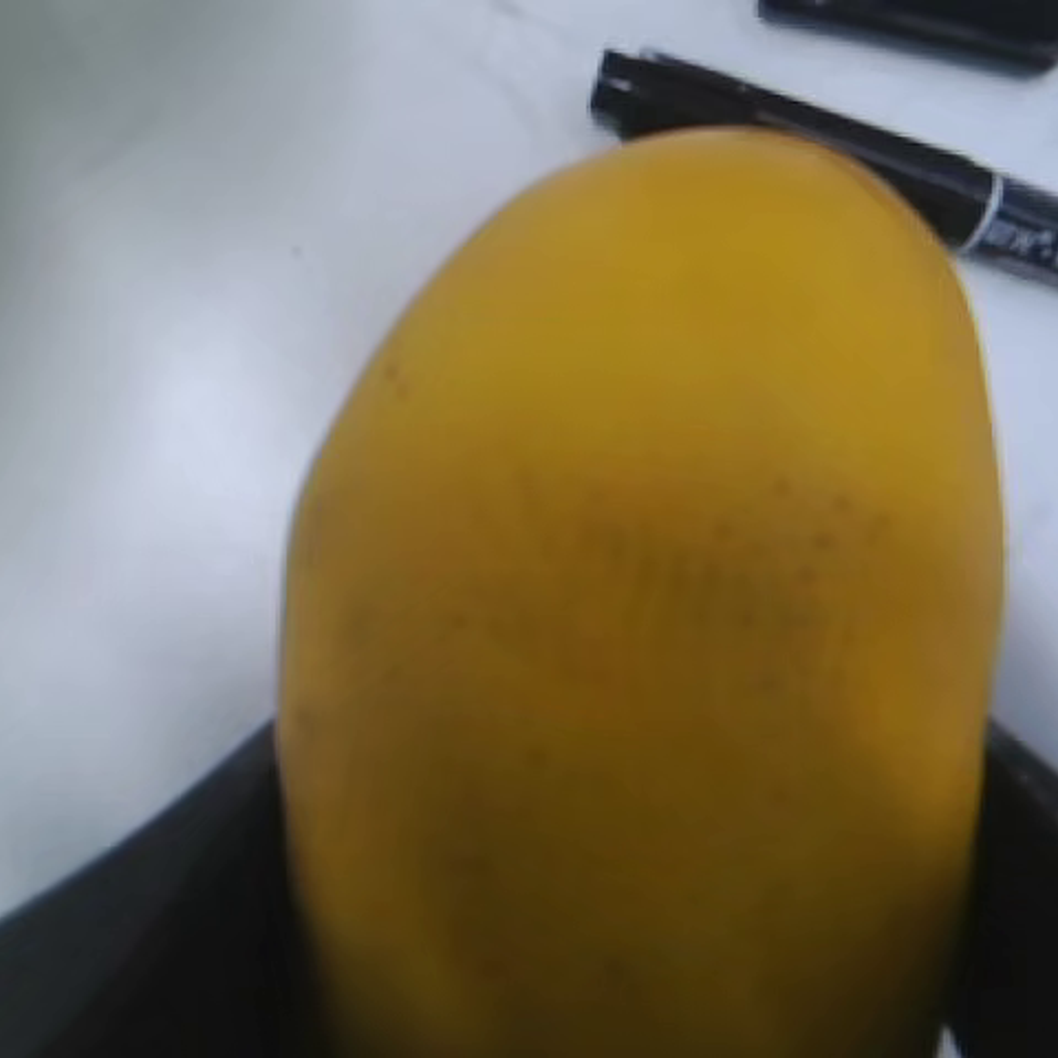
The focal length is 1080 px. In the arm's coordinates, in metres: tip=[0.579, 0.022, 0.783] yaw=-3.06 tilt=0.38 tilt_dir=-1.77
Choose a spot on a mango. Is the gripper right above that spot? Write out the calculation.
Mango: pixel (651, 594)
Spot straight below the gripper: (623, 775)
Gap right in the picture: about -0.004 m
Gap up in the picture: about 0.024 m
Picture right, in the arm's axes = (cos(yaw), sin(yaw)) = (cos(-3.06), sin(-3.06)) = (-0.997, -0.082)
Picture up, in the arm's axes = (-sin(yaw), cos(yaw)) = (0.082, -0.997)
Move = gap right * picture right + gap up * picture up = -0.004 * (-0.997, -0.082) + 0.024 * (0.082, -0.997) = (0.006, -0.024) m
Goal = tip + move = (0.579, 0.022) + (0.006, -0.024) = (0.585, -0.002) m
Length of the move = sqrt(0.006^2 + (-0.024)^2) = 0.025 m
Lined up (within 0.02 m)? 0.025 >= 0.02, so no
